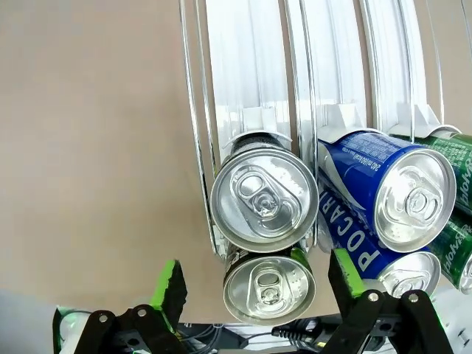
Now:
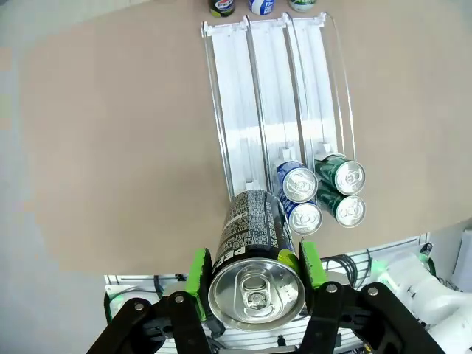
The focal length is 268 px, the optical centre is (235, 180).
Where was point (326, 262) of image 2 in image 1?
hidden
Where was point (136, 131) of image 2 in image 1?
[52, 72]
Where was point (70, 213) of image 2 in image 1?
out of view
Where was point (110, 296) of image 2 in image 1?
[62, 313]
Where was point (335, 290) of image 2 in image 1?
on the gripper
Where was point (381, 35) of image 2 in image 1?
out of view
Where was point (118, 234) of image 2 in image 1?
[37, 248]
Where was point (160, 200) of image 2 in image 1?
[88, 198]
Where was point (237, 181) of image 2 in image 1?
hidden
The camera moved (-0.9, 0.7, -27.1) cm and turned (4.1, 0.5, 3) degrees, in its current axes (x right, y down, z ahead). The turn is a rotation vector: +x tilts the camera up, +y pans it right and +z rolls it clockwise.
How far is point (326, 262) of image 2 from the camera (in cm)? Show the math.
Match in image 1: hidden, so can't triangulate
Depth ≈ 70.7 cm
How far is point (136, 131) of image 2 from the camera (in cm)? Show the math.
Match in image 1: (52, 72)
Lens distortion: too large to triangulate
Depth ≈ 50.2 cm
